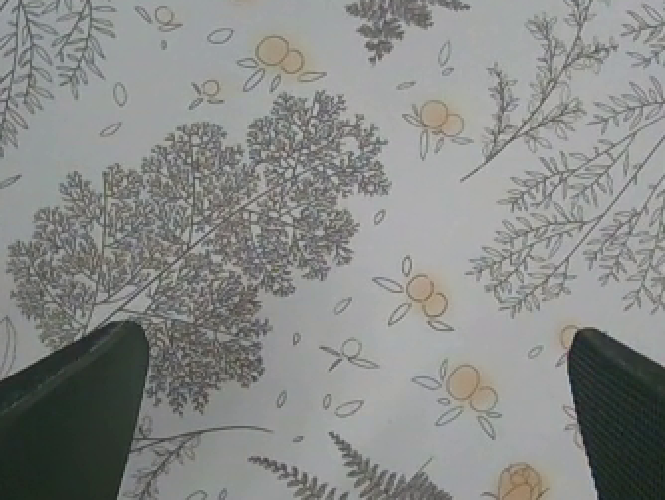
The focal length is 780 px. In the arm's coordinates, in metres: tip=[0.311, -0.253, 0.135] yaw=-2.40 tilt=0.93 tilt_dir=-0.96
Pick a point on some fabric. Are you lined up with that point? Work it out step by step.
Fabric: pixel (367, 80)
Where the gripper would land, going straight down: (295, 316)
Gap right in the image ≈ 0.024 m
Gap up in the image ≈ 0.081 m
Image right, in the arm's axes = (cos(yaw), sin(yaw)) = (cos(-2.40), sin(-2.40)) = (-0.737, -0.675)
Image up, in the arm's axes = (-sin(yaw), cos(yaw)) = (0.675, -0.737)
Move = gap right · image right + gap up · image up = 0.024 · (-0.737, -0.675) + 0.081 · (0.675, -0.737) = (0.037, -0.076) m
New position = tip + move = (0.311, -0.253) + (0.037, -0.076) = (0.348, -0.329) m
Distance to move = √(0.037² + (-0.076)²) = 0.085 m
Lined up (within 0.02 m)? 0.085 ≥ 0.02, so no
